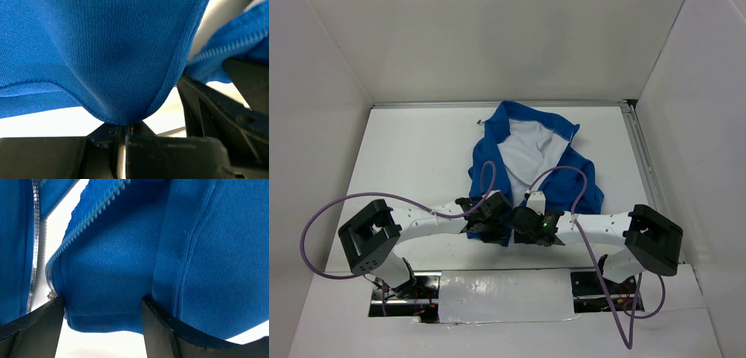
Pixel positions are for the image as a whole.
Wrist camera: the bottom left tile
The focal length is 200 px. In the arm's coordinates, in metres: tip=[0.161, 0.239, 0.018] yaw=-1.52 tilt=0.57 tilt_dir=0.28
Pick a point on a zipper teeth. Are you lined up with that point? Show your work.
Zipper teeth: at (105, 203)
Spot straight below the gripper: (101, 302)
Offset right in the image ≈ 0.007 m
Offset up in the image ≈ 0.068 m
Image right, in the arm's axes = (cos(yaw), sin(yaw)) = (cos(-1.52), sin(-1.52)) = (0.051, -0.999)
Image up, in the arm's axes = (-sin(yaw), cos(yaw)) = (0.999, 0.051)
Move = offset right · image right + offset up · image up = 0.007 · (0.051, -0.999) + 0.068 · (0.999, 0.051) = (0.068, -0.004) m
Goal = tip + move = (0.161, 0.239) + (0.068, -0.004) = (0.229, 0.235) m
Length of the move = √(0.068² + (-0.004)²) = 0.068 m
Lined up (within 0.02 m)? 0.068 ≥ 0.02, so no
